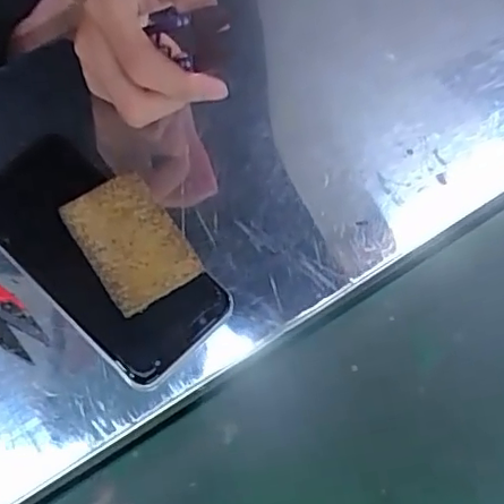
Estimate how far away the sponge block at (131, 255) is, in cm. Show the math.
Endpoints: (96, 186), (166, 296)
Real span: about 7.0 cm
Span in pixels = sqrt((166 - 96)^2 + (296 - 186)^2) = 130 px
Focal length: about 660 px
Depth = focal length * real span / span in pixels = 660 * 7.0 / 130 = 35.5 cm
